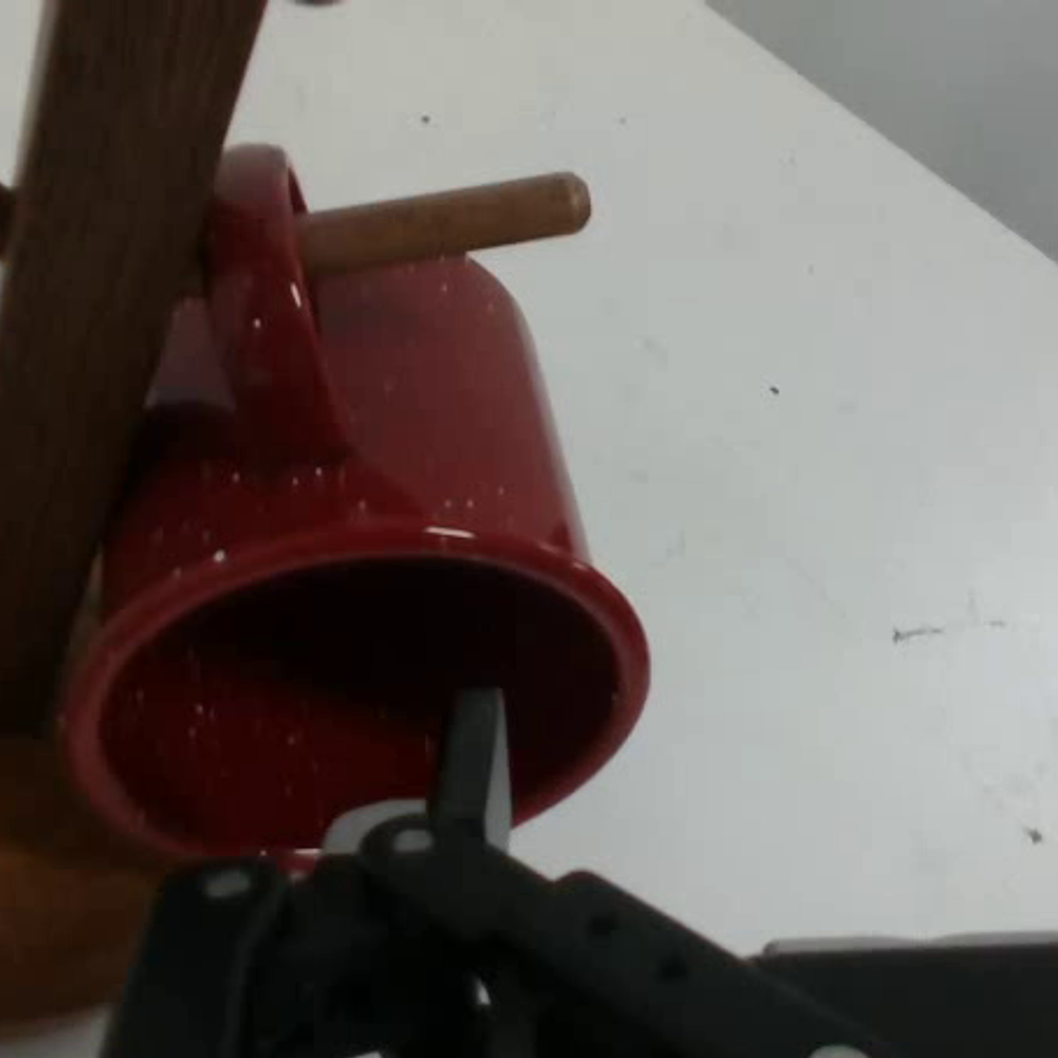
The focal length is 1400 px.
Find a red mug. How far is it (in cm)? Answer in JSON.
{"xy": [345, 545], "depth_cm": 21.0}
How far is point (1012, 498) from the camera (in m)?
0.506
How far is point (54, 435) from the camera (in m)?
0.223
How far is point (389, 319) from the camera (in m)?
0.248
